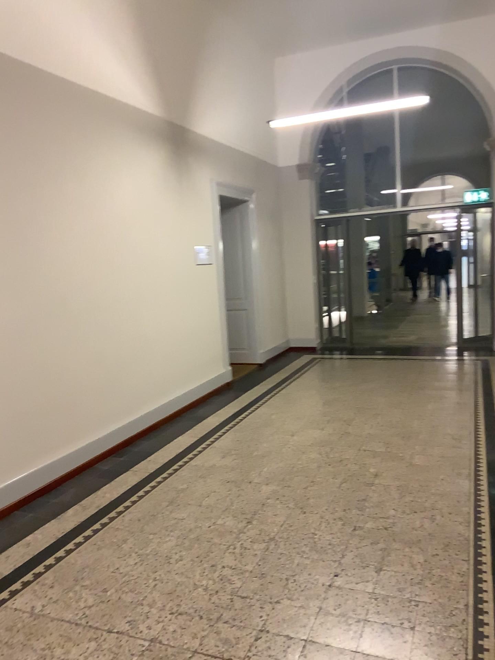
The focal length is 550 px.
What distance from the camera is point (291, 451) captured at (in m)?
4.32

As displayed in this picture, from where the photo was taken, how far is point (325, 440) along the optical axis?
4504 millimetres

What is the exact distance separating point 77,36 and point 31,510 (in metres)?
3.52

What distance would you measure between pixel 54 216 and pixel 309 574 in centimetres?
295

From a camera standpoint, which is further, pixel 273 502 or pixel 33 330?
pixel 33 330

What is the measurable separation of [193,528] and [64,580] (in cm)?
75

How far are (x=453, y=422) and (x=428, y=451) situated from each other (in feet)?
2.30

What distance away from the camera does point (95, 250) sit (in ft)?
14.6

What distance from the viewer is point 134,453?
14.7 feet

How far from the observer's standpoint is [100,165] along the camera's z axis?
4.52 m

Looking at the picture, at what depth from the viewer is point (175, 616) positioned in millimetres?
2395

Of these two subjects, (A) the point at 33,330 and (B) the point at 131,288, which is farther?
(B) the point at 131,288

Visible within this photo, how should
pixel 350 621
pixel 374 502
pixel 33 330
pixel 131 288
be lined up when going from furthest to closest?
pixel 131 288, pixel 33 330, pixel 374 502, pixel 350 621

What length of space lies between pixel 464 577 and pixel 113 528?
1914 mm

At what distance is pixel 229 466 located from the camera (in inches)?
160

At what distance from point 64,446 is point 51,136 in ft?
7.44

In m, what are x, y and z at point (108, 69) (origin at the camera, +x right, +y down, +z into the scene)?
(-1.17, -2.14, 4.63)

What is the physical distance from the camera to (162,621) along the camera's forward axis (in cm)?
237

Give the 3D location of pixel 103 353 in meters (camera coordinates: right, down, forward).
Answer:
(-1.18, 0.25, 4.51)

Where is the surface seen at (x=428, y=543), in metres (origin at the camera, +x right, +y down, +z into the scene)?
(0.94, 1.15, 2.85)

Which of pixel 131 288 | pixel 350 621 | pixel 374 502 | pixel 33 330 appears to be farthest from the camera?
pixel 131 288

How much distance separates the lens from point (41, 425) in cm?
385
